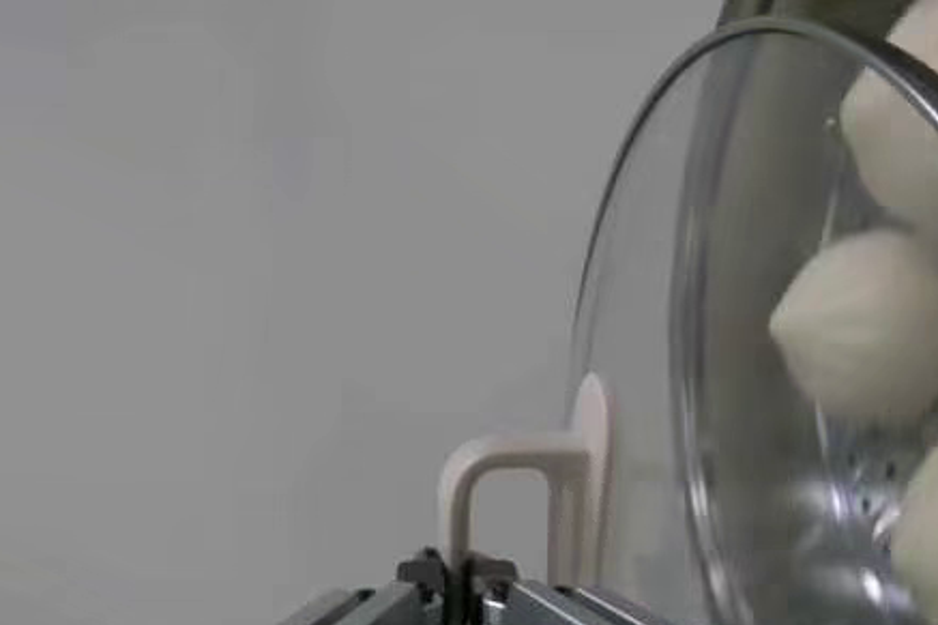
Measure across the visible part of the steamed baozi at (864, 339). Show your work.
Physical span ≈ 7.1 cm
Endpoints: (820, 406), (926, 247)
Span in the image = √((926 − 820)² + (406 − 247)²) = 191 px
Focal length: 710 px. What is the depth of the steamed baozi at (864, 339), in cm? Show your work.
Distance from the camera = focal length × physical span ÷ span in the image = 710 × 7.1 ÷ 191 = 26.4 cm
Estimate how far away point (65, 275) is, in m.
0.585
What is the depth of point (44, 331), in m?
0.590
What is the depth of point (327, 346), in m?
0.549
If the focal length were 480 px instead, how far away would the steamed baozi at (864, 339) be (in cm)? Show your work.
Distance from the camera = focal length × physical span ÷ span in the image = 480 × 7.1 ÷ 191 = 17.8 cm
